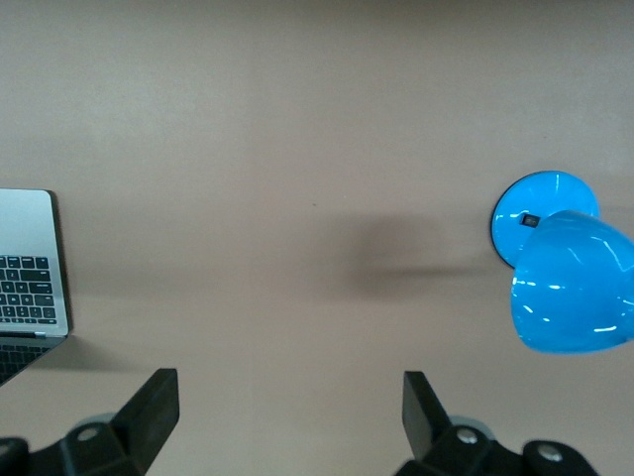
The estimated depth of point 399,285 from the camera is 53.9 cm.
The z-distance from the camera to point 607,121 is 48.6 cm.
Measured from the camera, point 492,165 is 50.0 cm away.
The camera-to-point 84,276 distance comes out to 53.7 cm.
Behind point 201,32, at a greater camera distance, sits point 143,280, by 7.3 cm.
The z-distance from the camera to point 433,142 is 49.4 cm.
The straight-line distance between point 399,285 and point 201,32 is 41.5 cm.
